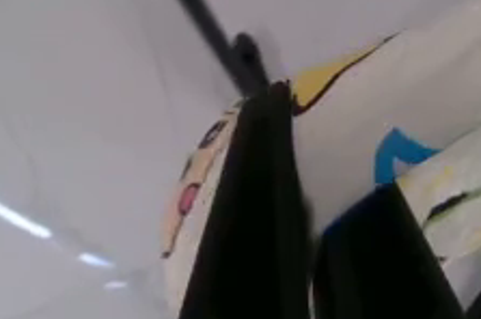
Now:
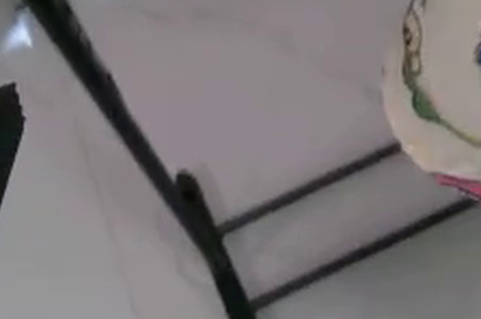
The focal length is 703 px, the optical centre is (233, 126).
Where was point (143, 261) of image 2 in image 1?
[198, 124]
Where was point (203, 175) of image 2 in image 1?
[264, 39]
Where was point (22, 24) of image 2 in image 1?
out of view
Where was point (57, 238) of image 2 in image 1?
[112, 95]
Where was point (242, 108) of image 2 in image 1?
out of view
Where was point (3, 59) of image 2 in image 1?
out of view
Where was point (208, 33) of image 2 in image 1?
out of view
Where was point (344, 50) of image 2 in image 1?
out of view
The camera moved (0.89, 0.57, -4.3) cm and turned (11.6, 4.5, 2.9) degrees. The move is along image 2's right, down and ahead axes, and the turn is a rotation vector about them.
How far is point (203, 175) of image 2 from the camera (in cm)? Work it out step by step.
In image 1: (264, 39)
Lens distortion: small
Corrected for the turn = (264, 39) rotated by (-11.6, -4.5, -2.9) degrees = (208, 182)
Shift in y = 182 - 175 = 7 px, too small to triangulate
Estimated depth ≈ 121.3 cm
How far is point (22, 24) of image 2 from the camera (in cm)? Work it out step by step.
In image 1: out of view, so can't triangulate
Estimated depth ≈ 149.6 cm
